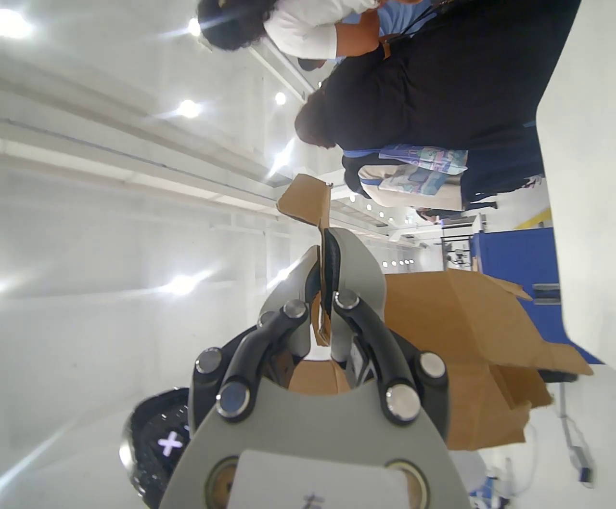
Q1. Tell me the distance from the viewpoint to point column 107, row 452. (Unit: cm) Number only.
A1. 252.9

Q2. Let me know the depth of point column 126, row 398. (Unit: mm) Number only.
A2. 2863

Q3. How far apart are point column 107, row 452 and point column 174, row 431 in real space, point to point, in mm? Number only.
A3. 4103

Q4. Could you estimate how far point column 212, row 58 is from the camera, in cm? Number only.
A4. 343.7

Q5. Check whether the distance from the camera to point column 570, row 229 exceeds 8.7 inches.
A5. Yes

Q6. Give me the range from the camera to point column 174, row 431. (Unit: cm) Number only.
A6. 41.0

